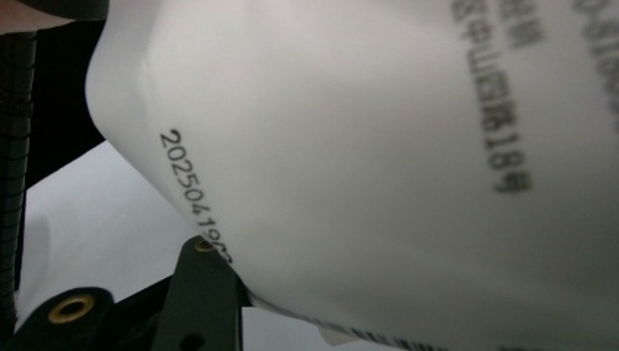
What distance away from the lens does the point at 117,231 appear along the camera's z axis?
0.237 m

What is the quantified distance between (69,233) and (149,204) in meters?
0.074

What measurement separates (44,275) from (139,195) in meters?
0.083

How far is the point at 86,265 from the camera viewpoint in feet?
0.729

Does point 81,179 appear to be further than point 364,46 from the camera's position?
Yes

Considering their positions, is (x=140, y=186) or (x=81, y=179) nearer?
(x=140, y=186)

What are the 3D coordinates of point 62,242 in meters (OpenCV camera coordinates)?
(-0.196, 0.053, 0.251)

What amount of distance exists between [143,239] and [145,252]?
13 millimetres

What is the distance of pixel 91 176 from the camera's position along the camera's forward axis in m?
0.309

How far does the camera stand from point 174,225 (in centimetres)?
22.2

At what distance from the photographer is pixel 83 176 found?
0.314 meters

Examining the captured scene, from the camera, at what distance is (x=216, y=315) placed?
2.39 inches

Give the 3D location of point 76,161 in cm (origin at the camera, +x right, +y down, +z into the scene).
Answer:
(-25.2, -1.5, 34.2)

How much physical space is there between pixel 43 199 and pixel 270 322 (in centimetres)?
29.0

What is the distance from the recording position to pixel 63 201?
293 millimetres

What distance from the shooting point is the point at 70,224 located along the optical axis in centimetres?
26.4
